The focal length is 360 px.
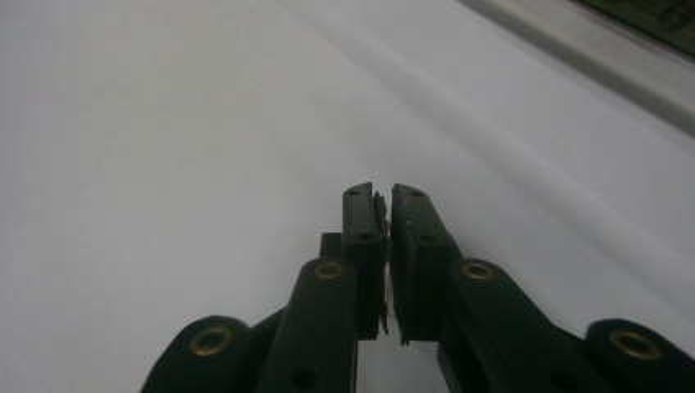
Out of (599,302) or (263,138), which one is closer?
(599,302)

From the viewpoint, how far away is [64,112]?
17.0 centimetres

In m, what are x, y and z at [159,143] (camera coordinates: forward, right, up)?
(0.159, -0.084, 0.024)

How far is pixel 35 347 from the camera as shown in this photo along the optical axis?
123 millimetres

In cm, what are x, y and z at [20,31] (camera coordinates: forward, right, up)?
(19.9, -18.3, 9.2)

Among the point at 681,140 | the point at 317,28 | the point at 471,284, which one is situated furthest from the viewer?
the point at 317,28

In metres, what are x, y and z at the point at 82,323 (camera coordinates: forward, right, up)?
(0.125, -0.094, -0.045)

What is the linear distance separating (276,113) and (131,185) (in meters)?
0.07

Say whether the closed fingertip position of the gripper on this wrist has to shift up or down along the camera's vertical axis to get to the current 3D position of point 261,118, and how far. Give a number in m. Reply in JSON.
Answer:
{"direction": "up", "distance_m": 0.042}

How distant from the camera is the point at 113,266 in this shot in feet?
0.44

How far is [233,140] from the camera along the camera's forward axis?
157 millimetres

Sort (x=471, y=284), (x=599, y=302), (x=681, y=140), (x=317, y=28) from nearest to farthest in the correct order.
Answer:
(x=471, y=284) → (x=599, y=302) → (x=681, y=140) → (x=317, y=28)

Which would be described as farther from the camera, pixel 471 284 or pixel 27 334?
pixel 27 334

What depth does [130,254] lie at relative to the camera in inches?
5.35

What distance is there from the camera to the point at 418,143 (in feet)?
0.49

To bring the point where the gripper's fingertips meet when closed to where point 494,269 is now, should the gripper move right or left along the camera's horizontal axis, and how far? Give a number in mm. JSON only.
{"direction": "right", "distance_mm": 20}

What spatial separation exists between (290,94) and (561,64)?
0.417 ft

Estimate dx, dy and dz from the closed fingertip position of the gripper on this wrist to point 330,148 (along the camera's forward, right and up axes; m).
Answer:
(0.040, -0.016, 0.027)

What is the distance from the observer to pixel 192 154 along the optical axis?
155 millimetres

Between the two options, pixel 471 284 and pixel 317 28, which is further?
pixel 317 28

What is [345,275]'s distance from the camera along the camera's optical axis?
0.07 metres

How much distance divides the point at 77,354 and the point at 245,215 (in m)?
0.07

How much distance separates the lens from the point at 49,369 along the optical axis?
0.392 ft

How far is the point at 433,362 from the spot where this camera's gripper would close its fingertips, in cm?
5.0

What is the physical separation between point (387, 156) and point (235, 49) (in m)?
0.10

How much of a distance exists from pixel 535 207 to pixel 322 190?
0.269 ft

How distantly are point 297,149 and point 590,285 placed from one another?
0.12m
